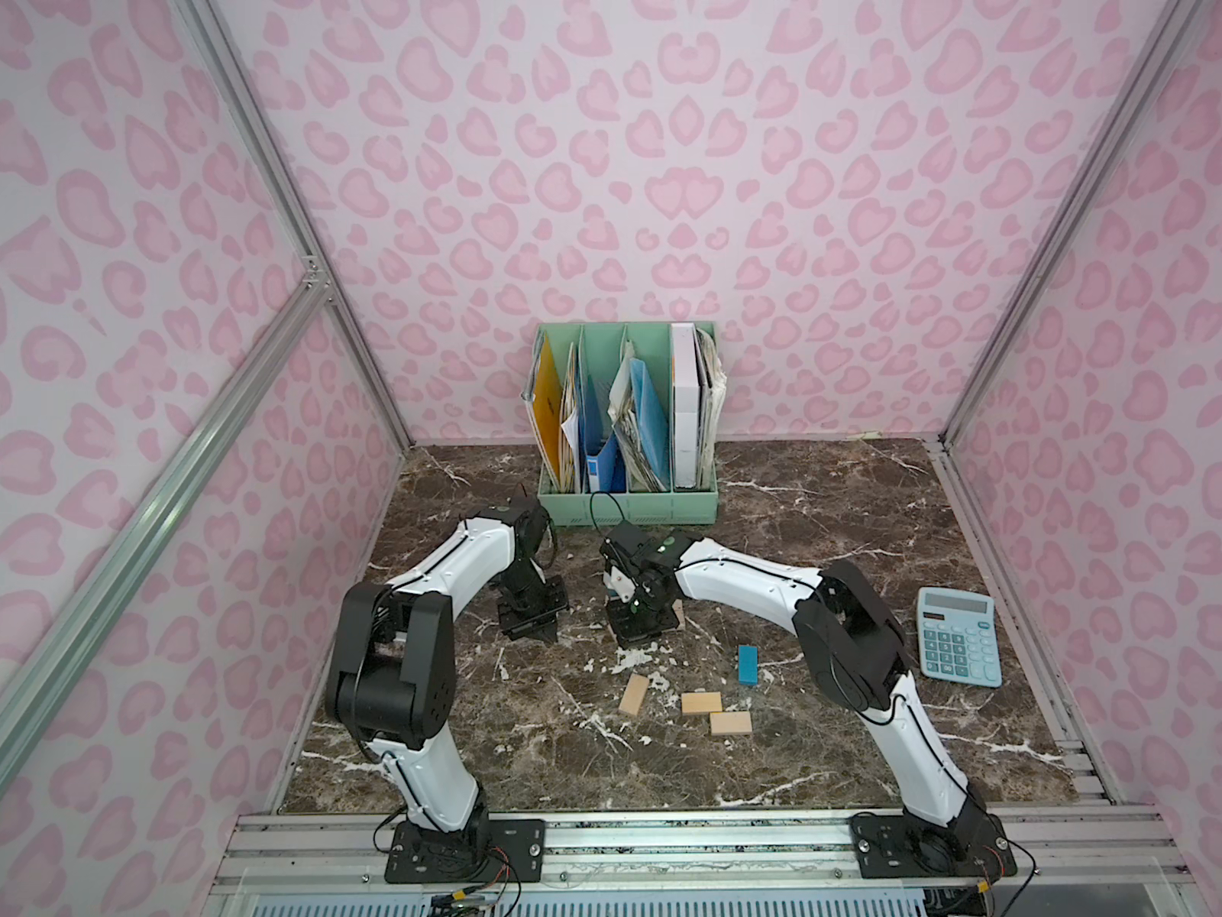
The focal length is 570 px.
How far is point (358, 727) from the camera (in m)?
0.501
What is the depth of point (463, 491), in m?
1.157
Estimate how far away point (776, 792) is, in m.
0.798
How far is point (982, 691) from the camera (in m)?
0.887
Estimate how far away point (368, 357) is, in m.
1.081
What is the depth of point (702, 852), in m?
0.759
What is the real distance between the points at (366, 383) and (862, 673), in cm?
100.8
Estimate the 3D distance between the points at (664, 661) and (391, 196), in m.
0.844
